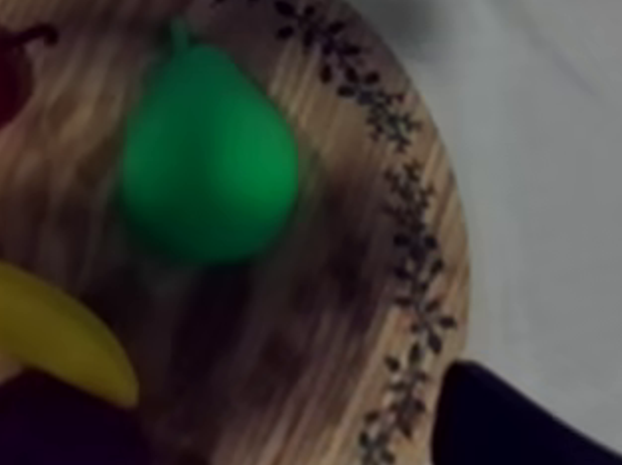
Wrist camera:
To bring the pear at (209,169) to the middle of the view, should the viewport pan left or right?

left

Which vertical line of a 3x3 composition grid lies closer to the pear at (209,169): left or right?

left

